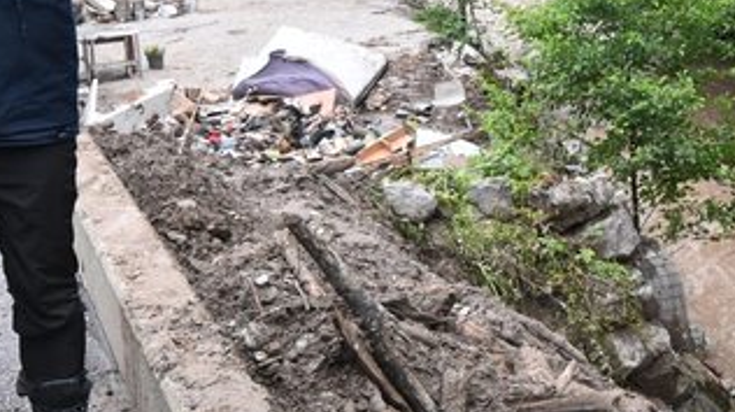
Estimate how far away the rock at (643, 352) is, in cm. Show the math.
Edge pixels: (607, 361), (670, 337)
Real size ≈ 34.0 cm
Size in pixels = √((670 - 607)² + (361 - 337)²) = 67 px
Focal length ≈ 1190 px
Distance = focal length × real size / size in pixels = 1190 × 34.0 / 67 = 603.9 cm
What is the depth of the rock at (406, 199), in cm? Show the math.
Edge pixels: (383, 200), (438, 201)
Real size ≈ 29.1 cm
Size in pixels = √((438 - 383)² + (201 - 200)²) = 55 px
Distance = focal length × real size / size in pixels = 1190 × 29.1 / 55 = 629.6 cm
